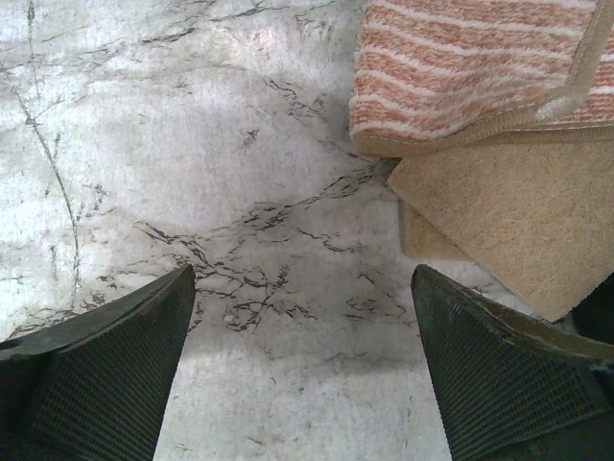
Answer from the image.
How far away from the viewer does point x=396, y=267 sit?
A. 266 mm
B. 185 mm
B.
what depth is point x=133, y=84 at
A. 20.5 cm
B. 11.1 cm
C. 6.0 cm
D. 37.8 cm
A.
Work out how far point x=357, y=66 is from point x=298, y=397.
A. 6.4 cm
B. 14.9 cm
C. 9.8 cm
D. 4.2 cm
B.
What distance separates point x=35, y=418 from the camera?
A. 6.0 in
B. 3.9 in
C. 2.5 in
C.
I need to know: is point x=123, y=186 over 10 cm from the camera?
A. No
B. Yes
B.
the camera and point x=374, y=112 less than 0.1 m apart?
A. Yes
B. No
B.
